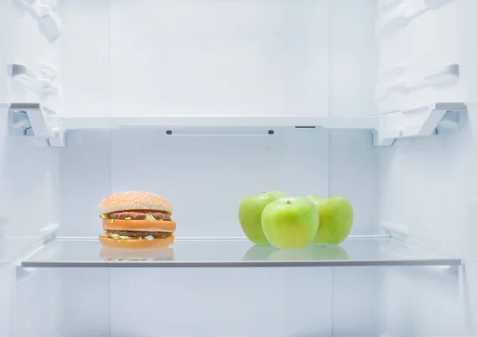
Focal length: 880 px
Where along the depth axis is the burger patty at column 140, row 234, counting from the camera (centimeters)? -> Roughly 115.1 centimeters from the viewpoint.
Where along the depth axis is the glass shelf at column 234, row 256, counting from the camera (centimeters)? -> Roughly 115.7 centimeters from the viewpoint.
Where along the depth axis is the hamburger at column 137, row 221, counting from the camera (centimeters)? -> Roughly 114.2 centimeters from the viewpoint.
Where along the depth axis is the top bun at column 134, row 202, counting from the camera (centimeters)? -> Roughly 115.5 centimeters from the viewpoint.
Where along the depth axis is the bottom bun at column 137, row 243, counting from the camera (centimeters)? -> Roughly 114.5 centimeters from the viewpoint.
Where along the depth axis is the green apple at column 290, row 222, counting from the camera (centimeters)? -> Roughly 114.7 centimeters from the viewpoint.
